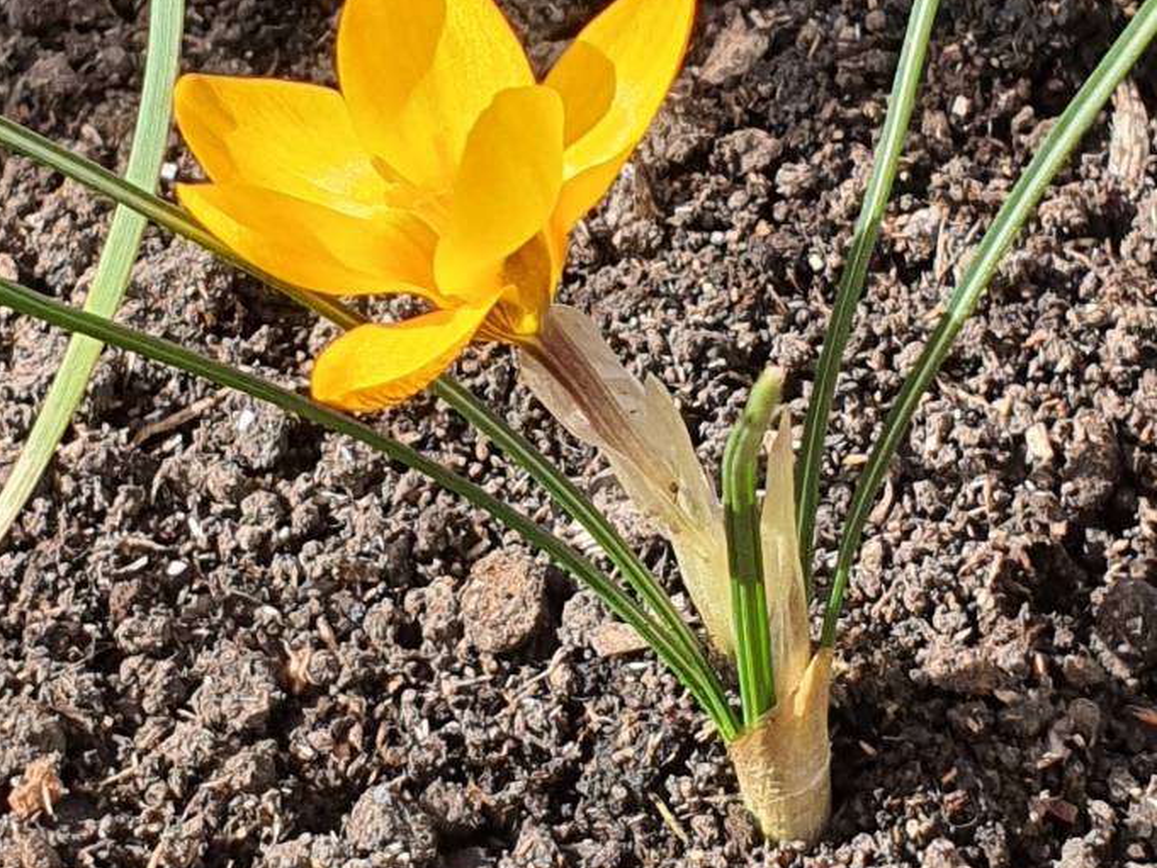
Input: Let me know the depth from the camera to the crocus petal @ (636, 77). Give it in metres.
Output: The camera is 0.244 metres from the crocus petal @ (636, 77).
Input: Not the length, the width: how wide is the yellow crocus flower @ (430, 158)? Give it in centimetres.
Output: About 4.6 centimetres across.
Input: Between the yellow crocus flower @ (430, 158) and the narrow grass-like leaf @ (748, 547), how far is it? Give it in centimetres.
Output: They're about 4.6 centimetres apart.
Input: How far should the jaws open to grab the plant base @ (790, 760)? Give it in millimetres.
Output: Close to 10 millimetres.
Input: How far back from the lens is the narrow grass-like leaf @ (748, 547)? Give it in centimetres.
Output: Looks like 24.5 centimetres.
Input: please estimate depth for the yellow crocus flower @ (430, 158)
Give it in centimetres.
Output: It's about 24.8 centimetres away.
